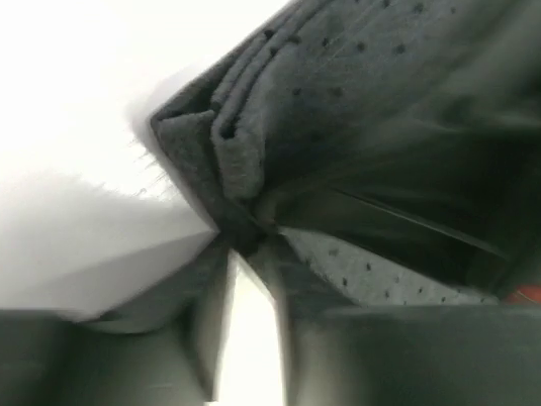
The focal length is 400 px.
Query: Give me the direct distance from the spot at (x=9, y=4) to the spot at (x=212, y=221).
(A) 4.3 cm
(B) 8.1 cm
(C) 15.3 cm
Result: (B) 8.1 cm
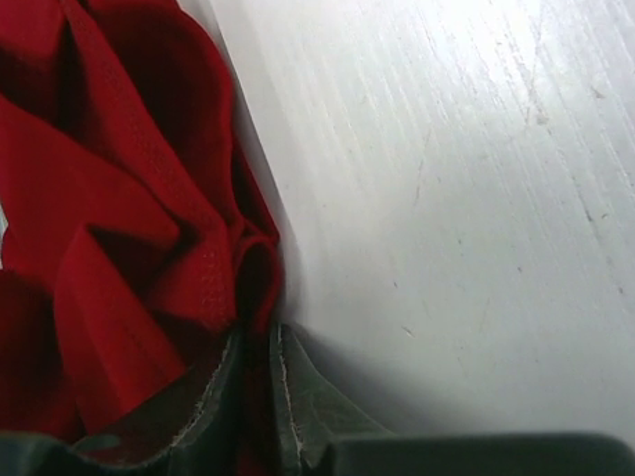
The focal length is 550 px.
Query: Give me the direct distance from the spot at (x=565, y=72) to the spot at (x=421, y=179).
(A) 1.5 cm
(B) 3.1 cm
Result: (B) 3.1 cm
